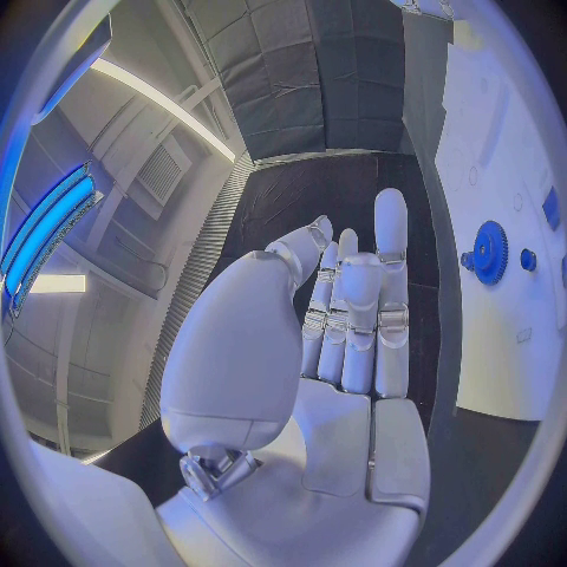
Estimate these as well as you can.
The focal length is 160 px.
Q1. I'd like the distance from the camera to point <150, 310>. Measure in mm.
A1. It's roughly 1286 mm from the lens.

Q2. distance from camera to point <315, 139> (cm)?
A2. Maybe 102.8 cm.

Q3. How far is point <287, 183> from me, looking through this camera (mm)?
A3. That's 1116 mm.

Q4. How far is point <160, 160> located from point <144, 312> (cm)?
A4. ~137.2 cm

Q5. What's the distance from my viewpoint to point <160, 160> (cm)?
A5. Somewhere near 128.3 cm.

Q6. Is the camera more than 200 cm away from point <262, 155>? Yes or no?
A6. No

